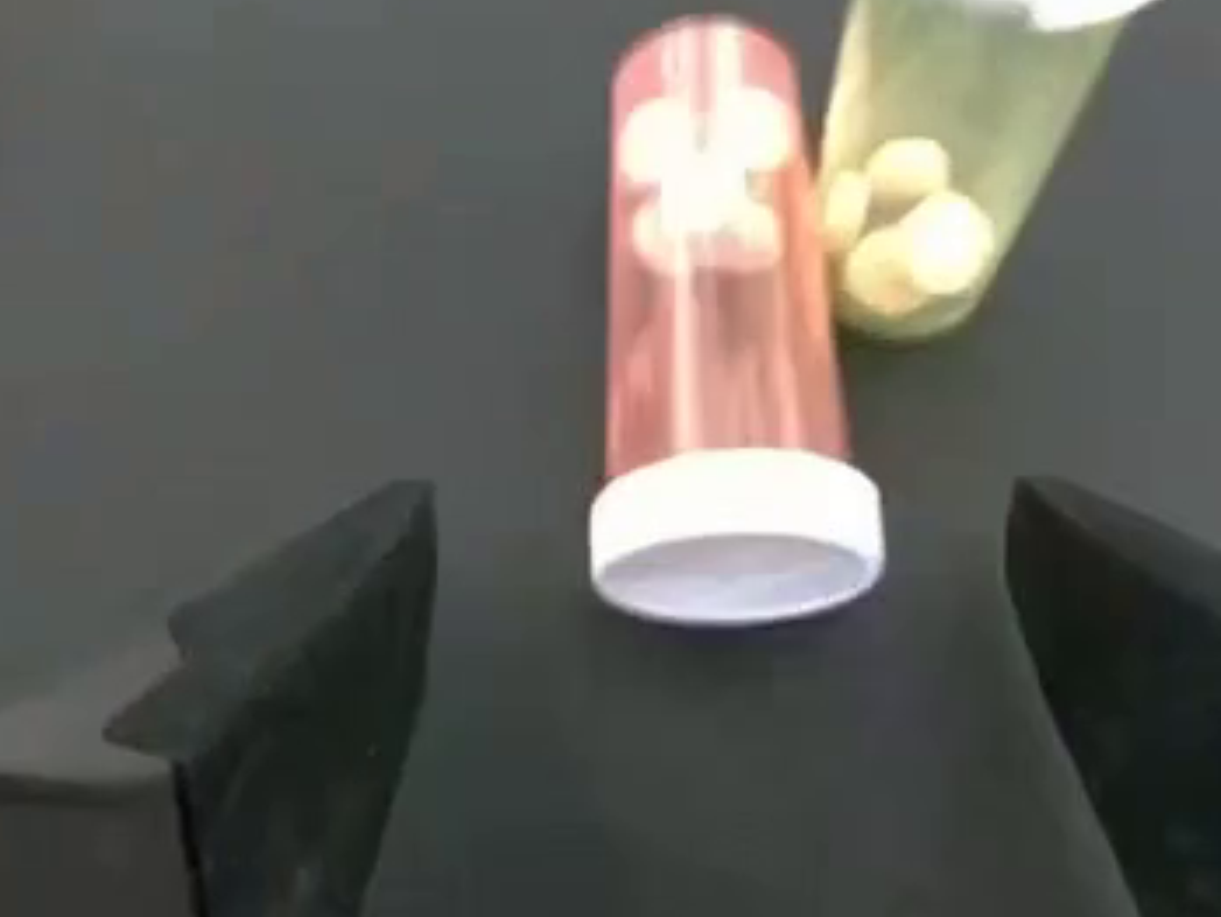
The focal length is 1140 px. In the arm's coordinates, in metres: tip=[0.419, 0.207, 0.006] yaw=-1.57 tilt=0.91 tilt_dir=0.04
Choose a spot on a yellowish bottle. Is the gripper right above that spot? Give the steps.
Yellowish bottle: pixel (995, 15)
Where the gripper would land: (719, 521)
Error right in the image ≈ 0.021 m
Error up in the image ≈ 0.023 m
Image right, in the arm's axes = (cos(yaw), sin(yaw)) = (cos(-1.57), sin(-1.57)) = (0.001, -1.000)
Image up, in the arm's axes = (-sin(yaw), cos(yaw)) = (1.000, 0.001)
Move = error right * image right + error up * image up = 0.021 * (0.001, -1.000) + 0.023 * (1.000, 0.001) = (0.023, -0.021) m
Goal = tip + move = (0.419, 0.207) + (0.023, -0.021) = (0.442, 0.186) m
Distance to move = sqrt(0.023^2 + (-0.021)^2) = 0.031 m
Lined up (within 0.02 m)? 0.031 >= 0.02, so no
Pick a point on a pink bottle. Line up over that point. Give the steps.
Pink bottle: pixel (718, 320)
Where the gripper would land: (719, 521)
Error right in the image ≈ 0.000 m
Error up in the image ≈ 0.016 m
Image right, in the arm's axes = (cos(yaw), sin(yaw)) = (cos(-1.57), sin(-1.57)) = (0.001, -1.000)
Image up, in the arm's axes = (-sin(yaw), cos(yaw)) = (1.000, 0.001)
Move = error right * image right + error up * image up = 0.000 * (0.001, -1.000) + 0.016 * (1.000, 0.001) = (0.016, 0.000) m
Goal = tip + move = (0.419, 0.207) + (0.016, 0.000) = (0.435, 0.207) m
Distance to move = sqrt(0.016^2 + 0.000^2) = 0.016 m
Lined up before moving (within 0.02 m)? 0.016 < 0.02, so yes
